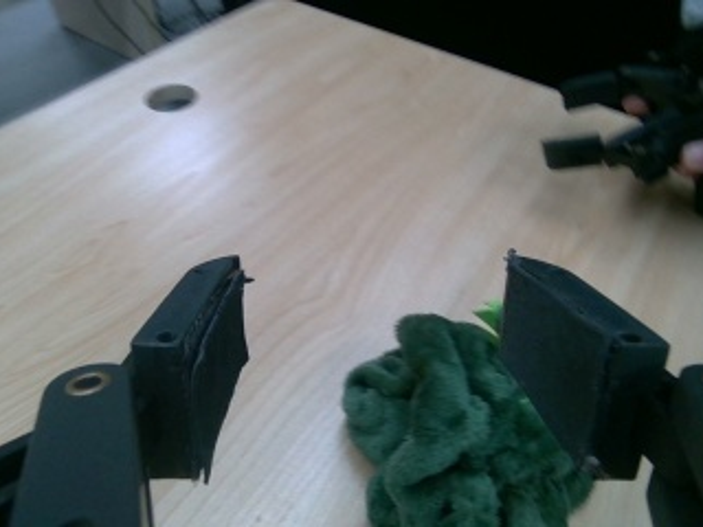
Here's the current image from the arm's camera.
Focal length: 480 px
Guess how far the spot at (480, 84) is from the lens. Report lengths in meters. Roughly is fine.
Roughly 0.49 meters from the viewpoint.
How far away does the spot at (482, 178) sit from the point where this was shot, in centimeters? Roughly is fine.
Close to 40 centimeters.
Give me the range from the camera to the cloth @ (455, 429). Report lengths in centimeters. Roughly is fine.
Roughly 17 centimeters from the viewpoint.
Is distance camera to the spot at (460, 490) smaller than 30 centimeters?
yes
